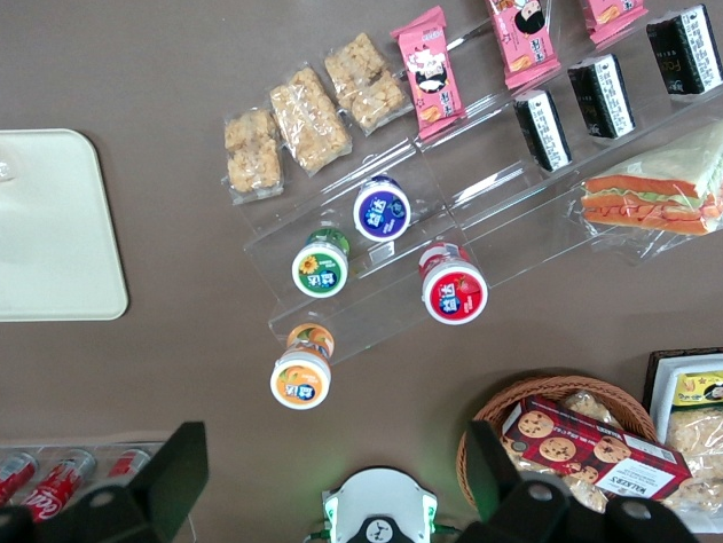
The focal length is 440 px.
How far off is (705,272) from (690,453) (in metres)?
0.267

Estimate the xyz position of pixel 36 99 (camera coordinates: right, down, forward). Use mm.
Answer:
(-411, -218, 560)

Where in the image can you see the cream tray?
(44, 227)

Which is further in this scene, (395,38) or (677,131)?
(677,131)

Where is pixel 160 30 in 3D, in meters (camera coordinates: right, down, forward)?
(-0.240, -0.289, 0.529)

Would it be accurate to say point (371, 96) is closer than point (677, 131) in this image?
Yes

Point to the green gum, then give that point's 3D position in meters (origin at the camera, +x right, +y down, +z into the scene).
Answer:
(322,269), at (-0.038, -0.002, 0.439)

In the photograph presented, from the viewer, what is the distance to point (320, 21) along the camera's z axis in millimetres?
519

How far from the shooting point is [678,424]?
0.628 m

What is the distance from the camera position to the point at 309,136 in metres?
0.520

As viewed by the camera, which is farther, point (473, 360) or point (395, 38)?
point (473, 360)

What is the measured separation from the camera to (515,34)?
0.459 meters

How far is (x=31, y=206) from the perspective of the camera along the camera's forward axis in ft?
1.975

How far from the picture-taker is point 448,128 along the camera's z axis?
0.496 m

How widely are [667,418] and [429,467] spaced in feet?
1.193

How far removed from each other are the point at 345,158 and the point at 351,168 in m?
0.015

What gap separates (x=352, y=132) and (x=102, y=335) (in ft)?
1.566

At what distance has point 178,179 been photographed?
58.6 centimetres

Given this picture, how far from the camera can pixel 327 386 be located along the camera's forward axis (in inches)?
16.27
